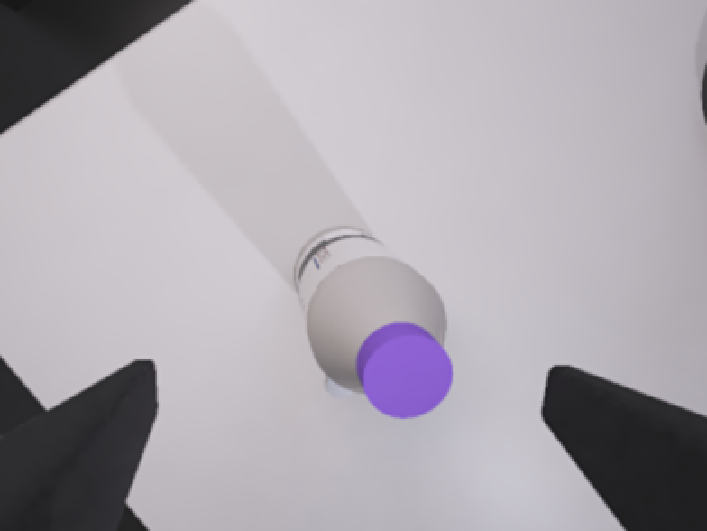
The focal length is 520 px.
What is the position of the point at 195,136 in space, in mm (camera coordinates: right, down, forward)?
(-87, -70, 283)

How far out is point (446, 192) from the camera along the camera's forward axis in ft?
1.033

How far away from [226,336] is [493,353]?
17.0 centimetres

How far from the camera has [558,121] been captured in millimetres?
317

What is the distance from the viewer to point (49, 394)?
0.978ft

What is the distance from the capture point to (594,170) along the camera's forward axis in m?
0.327

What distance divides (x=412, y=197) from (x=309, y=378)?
0.416 ft

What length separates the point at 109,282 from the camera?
0.291m

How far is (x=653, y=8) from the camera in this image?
0.313 metres

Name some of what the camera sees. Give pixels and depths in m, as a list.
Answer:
- bottle (374, 322): 0.187 m

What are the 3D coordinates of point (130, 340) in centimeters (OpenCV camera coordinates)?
(-13.6, 4.6, 30.0)

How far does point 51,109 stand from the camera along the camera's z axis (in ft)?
0.874

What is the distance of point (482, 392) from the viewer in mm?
348
